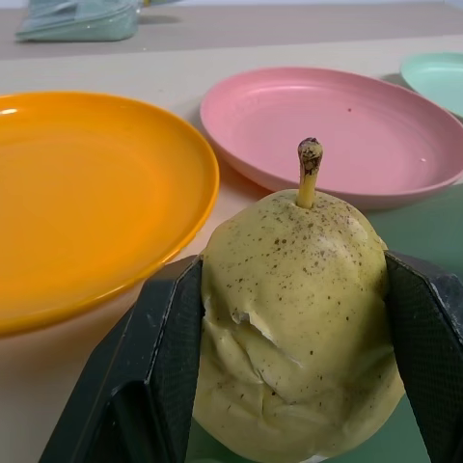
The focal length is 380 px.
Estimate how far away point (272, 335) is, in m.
0.082
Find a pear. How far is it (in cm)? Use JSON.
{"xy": [299, 381], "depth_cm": 8.3}
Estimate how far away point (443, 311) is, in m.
0.069
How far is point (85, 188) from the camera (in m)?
0.216
